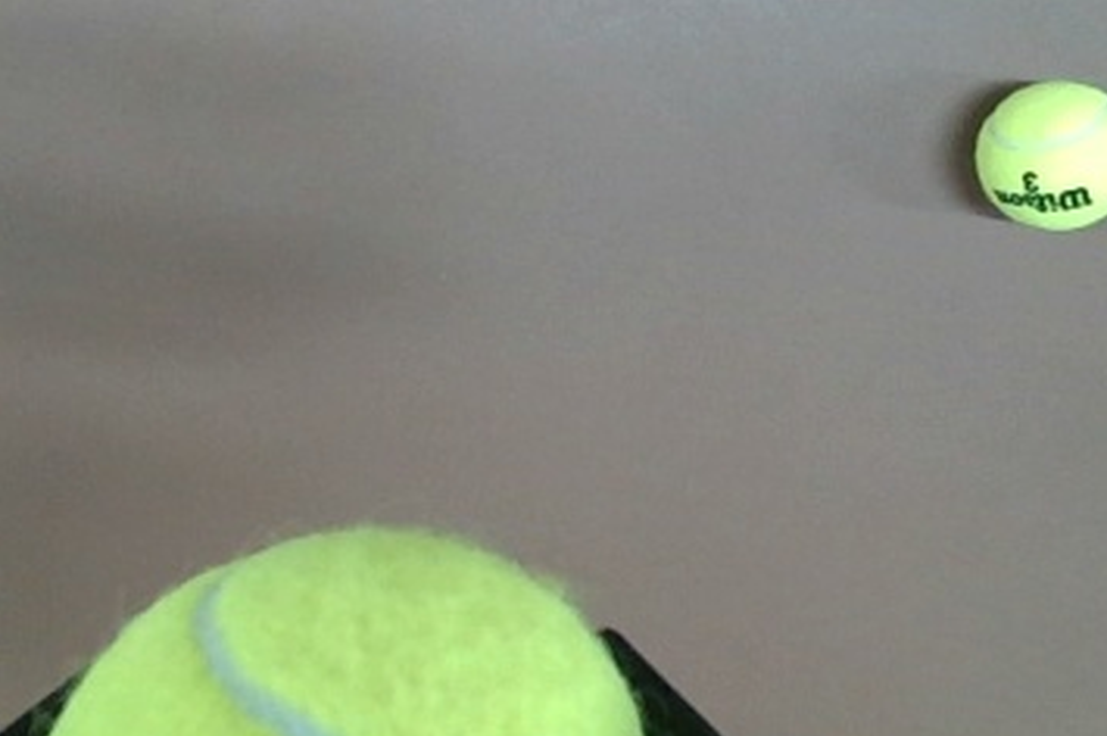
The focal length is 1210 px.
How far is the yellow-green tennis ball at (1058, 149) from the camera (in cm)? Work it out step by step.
Physical span ≈ 6.6 cm
Edge pixels: (1058, 82), (1058, 229)
Apparent span = 229 − 82 = 147 px
Depth = focal length × physical span / apparent span = 1210 × 6.6 / 147 = 54.3 cm
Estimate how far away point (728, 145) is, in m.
0.577
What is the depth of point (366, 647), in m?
0.103
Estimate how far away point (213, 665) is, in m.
0.102
